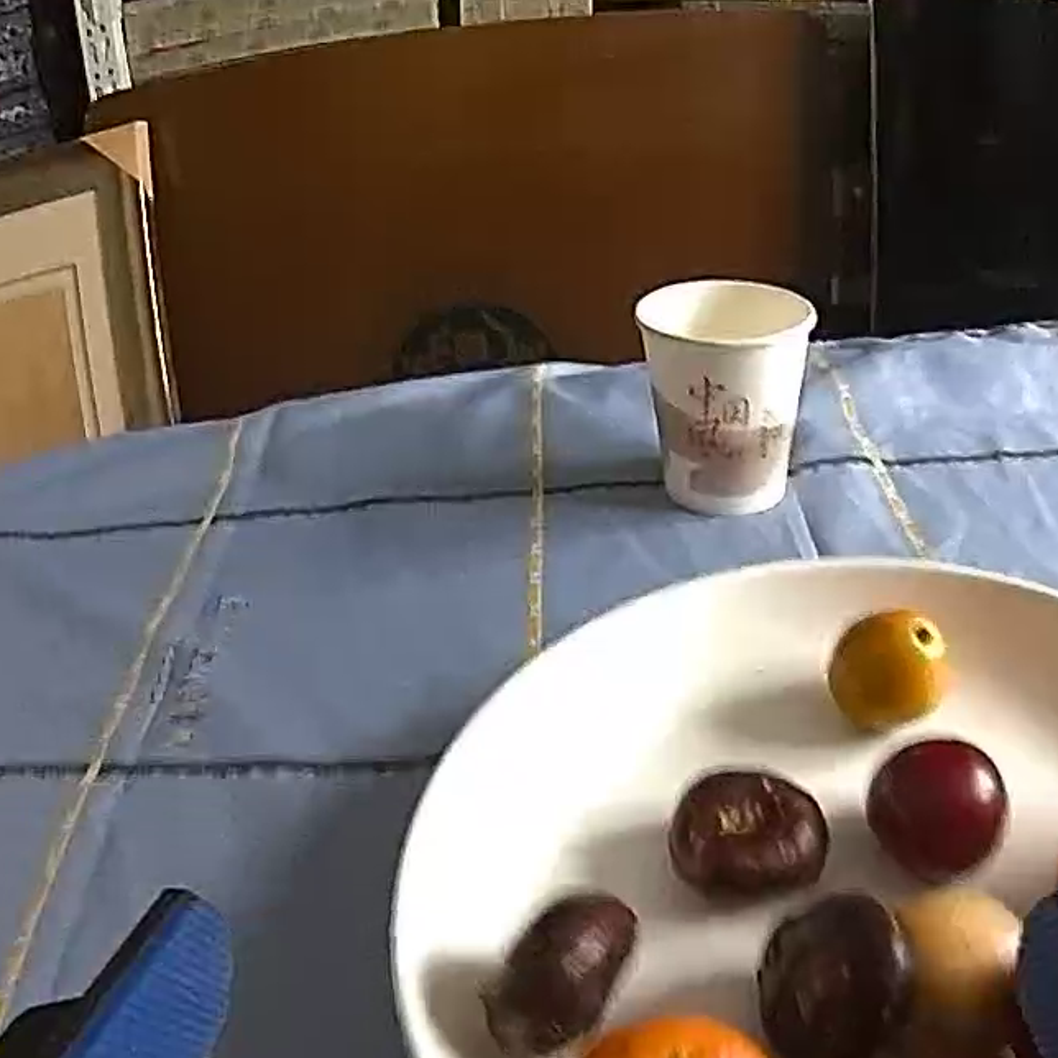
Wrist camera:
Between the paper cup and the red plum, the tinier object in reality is the red plum.
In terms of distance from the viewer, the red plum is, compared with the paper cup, closer.
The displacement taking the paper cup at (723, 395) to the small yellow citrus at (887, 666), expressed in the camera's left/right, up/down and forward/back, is 3.8 centimeters to the right, 10.3 centimeters down and 9.8 centimeters back.
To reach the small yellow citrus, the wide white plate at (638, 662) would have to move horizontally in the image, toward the right.
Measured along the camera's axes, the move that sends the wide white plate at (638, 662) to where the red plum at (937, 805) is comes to 7.6 centimeters to the right, 3.5 centimeters down and 6.3 centimeters back.
